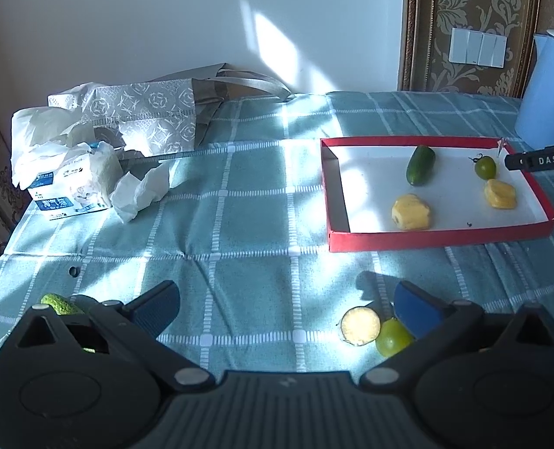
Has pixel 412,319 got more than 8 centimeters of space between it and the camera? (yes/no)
yes

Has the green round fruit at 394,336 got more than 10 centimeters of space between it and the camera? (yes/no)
yes

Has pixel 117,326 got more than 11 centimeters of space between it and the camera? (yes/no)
no

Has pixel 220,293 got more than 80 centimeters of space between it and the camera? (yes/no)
no

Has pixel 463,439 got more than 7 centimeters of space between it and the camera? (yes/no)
no

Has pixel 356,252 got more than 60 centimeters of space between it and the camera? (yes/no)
no

